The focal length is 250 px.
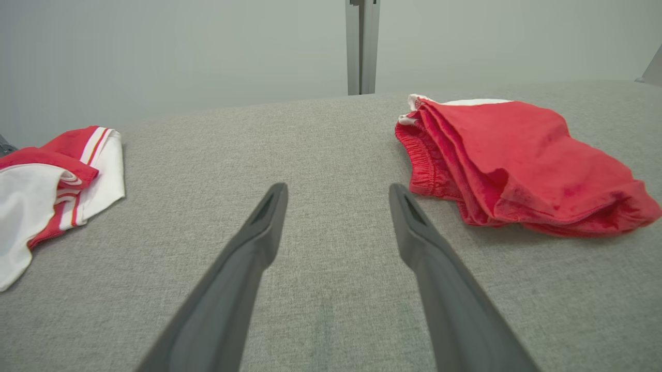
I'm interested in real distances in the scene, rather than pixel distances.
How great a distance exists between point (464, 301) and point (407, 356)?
0.325ft

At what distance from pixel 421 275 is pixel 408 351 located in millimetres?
90

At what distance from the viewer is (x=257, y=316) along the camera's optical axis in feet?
0.495

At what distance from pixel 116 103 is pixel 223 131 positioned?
0.540m

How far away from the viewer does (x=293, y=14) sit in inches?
22.31

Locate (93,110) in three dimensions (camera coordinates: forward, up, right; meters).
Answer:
(0.635, 0.180, -0.626)

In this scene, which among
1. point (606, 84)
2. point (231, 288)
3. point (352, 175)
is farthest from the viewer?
point (606, 84)

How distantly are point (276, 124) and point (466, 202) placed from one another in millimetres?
239

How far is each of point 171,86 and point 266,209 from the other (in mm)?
703

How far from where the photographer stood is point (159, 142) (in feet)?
1.029

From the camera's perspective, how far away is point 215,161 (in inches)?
10.52

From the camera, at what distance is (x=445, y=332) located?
61 millimetres

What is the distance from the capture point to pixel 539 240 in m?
0.175

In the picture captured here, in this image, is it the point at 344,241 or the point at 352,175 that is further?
the point at 352,175

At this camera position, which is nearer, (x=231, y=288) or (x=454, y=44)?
(x=231, y=288)

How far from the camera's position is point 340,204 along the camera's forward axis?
21.0 centimetres

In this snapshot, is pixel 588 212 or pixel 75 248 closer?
pixel 588 212

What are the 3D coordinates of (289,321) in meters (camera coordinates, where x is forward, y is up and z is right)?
(0.148, -0.085, -0.024)

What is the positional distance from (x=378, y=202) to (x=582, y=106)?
0.349 m

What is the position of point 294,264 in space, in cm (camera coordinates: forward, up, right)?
(17.4, -6.0, -2.6)

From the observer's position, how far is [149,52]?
0.573 meters

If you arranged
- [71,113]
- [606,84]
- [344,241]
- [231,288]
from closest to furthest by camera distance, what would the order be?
[231,288] → [344,241] → [606,84] → [71,113]

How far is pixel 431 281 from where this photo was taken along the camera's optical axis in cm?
7.0
